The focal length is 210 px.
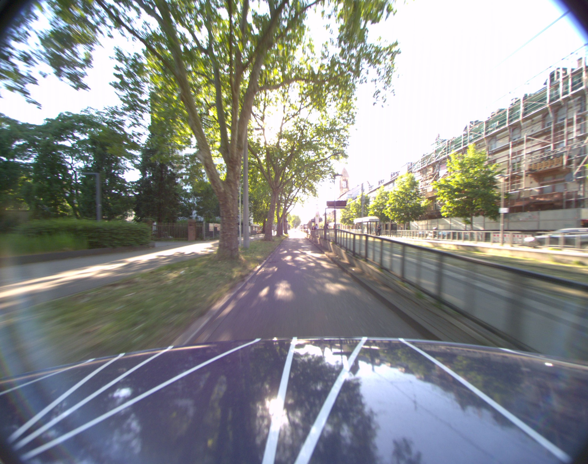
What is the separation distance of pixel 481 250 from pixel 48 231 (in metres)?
22.3

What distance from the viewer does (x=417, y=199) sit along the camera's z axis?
41.5 metres

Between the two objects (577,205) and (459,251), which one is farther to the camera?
(577,205)

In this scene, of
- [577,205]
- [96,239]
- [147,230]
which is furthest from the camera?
[577,205]

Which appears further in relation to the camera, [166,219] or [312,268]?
[166,219]

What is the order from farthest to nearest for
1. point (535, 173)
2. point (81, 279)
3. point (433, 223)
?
point (433, 223)
point (535, 173)
point (81, 279)

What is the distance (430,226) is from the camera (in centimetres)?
3989

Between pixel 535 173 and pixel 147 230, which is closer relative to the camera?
pixel 147 230

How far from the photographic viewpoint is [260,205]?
55839mm

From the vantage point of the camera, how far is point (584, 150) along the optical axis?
19.9 metres

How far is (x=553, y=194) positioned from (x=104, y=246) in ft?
126

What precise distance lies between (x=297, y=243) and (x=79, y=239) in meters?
17.4

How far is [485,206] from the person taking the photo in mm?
25315

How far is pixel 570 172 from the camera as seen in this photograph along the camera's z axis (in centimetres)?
2085

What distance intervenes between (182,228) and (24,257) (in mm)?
15326

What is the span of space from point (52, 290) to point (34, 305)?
1.18m

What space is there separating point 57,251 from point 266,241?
14.3m

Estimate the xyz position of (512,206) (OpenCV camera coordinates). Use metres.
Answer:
(26.95, -3.49, 25.60)

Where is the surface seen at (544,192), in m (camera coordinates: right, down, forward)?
(28.03, -4.74, 23.24)

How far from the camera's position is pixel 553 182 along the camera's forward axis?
73.2ft

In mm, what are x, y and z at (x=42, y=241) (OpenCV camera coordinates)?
(-10265, 284, 8401)

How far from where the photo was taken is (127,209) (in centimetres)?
1811

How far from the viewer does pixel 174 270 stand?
7127mm
